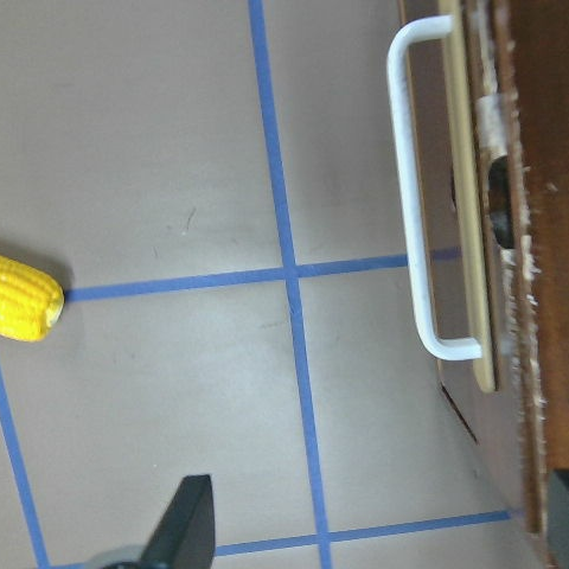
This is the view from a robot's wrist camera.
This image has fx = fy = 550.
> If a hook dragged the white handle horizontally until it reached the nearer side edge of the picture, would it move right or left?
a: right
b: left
a
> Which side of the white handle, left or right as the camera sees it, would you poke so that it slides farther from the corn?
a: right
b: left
b
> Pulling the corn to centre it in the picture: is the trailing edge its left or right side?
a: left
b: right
a
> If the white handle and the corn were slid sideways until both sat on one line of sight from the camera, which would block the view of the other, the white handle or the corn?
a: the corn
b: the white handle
b
